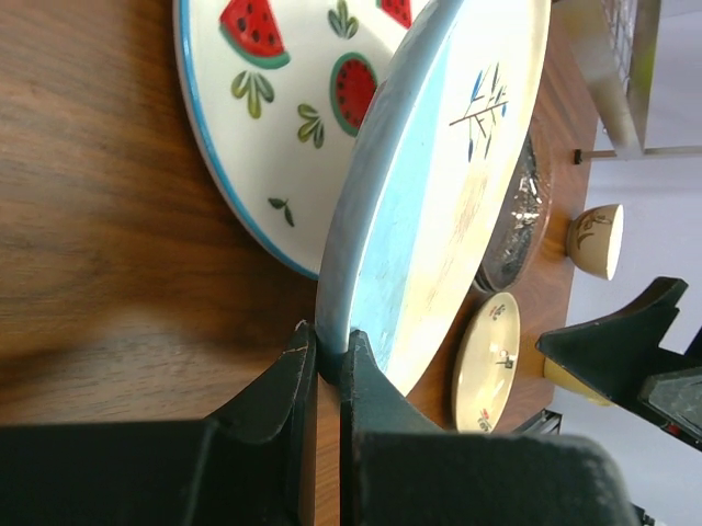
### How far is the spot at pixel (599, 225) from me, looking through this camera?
about 620 mm

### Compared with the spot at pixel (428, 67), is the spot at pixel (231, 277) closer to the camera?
no

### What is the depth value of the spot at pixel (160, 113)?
about 152 mm

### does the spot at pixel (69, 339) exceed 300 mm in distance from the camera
no

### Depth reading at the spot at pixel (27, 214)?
about 126 mm

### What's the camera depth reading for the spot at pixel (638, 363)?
about 296 mm

